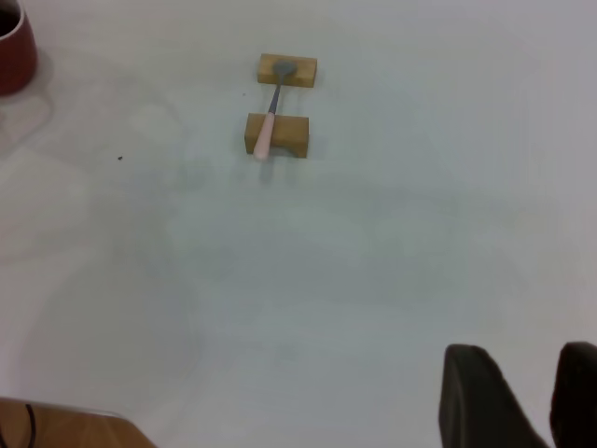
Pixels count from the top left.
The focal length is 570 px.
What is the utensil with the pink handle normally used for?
scooping or stirring food
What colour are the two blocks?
The blocks are brown.
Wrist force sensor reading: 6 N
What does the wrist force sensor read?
6 N
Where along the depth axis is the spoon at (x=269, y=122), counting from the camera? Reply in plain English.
The range from the camera to the spoon at (x=269, y=122) is 488mm.
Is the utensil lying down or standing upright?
It is lying down across two blocks.
